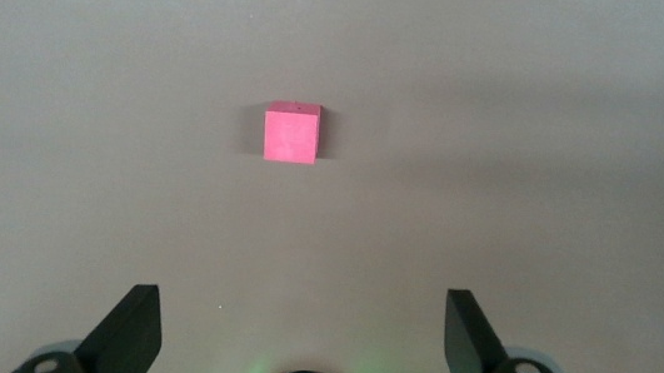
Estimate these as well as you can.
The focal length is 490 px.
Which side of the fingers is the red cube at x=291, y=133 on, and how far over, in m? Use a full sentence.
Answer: The arm's lateral step to align the jaws with the red cube at x=291, y=133 is 0.039m to the left.
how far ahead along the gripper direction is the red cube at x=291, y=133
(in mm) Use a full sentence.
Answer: Moving straight along its axis, the tool tip reaches the level of the red cube at x=291, y=133 after 400mm.
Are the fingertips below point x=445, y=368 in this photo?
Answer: No.
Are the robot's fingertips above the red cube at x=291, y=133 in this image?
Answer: No.
